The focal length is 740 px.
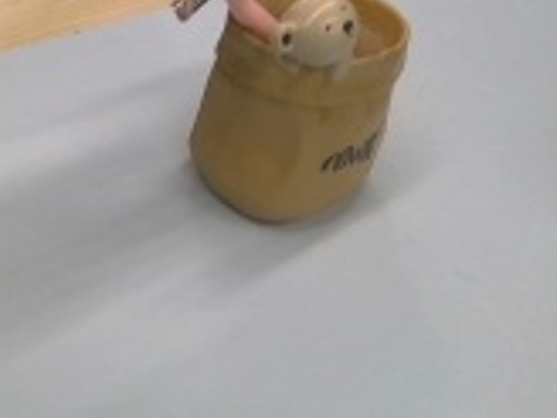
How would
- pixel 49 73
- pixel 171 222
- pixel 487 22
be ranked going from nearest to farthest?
pixel 171 222 < pixel 49 73 < pixel 487 22

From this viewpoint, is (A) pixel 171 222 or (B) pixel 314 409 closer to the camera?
(B) pixel 314 409

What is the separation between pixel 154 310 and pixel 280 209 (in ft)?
0.23

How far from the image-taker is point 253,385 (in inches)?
10.10

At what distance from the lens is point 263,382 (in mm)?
258

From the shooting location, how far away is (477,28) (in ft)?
1.61

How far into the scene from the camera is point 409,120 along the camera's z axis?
39.7cm

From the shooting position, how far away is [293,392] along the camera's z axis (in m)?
0.26

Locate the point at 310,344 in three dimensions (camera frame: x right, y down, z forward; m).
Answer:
(0.010, 0.049, 0.275)

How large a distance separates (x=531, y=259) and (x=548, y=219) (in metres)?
0.03

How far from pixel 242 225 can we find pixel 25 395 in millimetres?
116

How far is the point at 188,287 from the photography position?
11.13 inches

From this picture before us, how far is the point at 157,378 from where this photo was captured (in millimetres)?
251

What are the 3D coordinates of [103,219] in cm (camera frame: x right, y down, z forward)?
(-7.3, 0.4, 30.1)

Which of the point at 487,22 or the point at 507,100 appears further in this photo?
the point at 487,22

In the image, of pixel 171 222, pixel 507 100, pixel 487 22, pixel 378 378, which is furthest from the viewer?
pixel 487 22

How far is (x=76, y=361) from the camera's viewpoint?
0.814 feet

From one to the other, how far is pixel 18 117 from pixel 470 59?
271 mm

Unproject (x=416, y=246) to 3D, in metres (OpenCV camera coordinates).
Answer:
(0.056, 0.015, 0.324)

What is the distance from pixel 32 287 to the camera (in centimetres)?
26.7

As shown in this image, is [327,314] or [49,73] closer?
[327,314]

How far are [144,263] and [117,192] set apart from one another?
0.140 feet

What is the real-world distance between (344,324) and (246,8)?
12.2 centimetres
